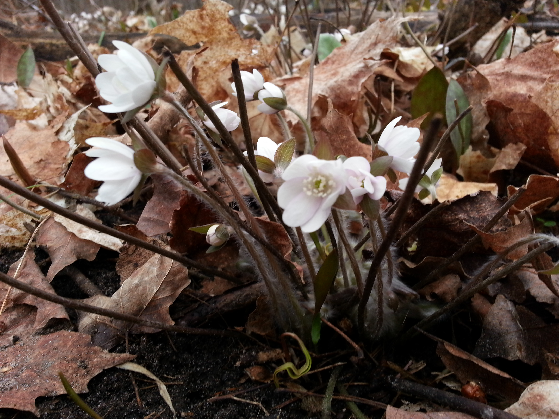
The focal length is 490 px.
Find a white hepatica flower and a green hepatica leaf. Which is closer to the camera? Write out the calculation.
White hepatica flower: at (311, 191), depth ≈ 14.3 cm
Green hepatica leaf: at (325, 281), depth ≈ 17.1 cm
Depths: 14.3 < 17.1
Closer: white hepatica flower
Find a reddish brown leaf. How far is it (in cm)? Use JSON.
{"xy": [25, 298], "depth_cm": 21.1}
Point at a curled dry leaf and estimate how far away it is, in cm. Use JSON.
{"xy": [137, 299], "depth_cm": 21.1}
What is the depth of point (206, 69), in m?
0.342
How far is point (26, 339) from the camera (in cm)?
19.8
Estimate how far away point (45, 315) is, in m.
0.205
